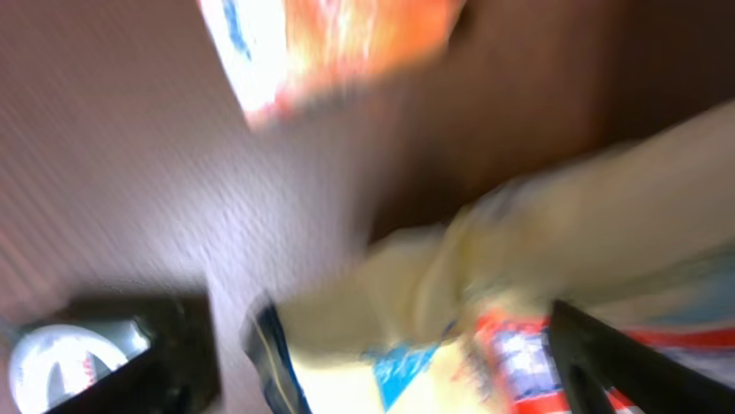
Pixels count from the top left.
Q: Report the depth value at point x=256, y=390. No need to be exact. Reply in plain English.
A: It's about 165 mm away.
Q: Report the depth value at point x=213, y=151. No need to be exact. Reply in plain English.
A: It's about 150 mm away.
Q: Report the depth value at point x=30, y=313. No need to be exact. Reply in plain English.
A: It's about 170 mm away.
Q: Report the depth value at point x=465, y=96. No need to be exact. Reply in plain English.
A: It's about 140 mm away.
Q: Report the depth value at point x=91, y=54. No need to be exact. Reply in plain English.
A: It's about 149 mm away.
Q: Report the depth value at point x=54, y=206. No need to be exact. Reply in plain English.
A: It's about 160 mm away.
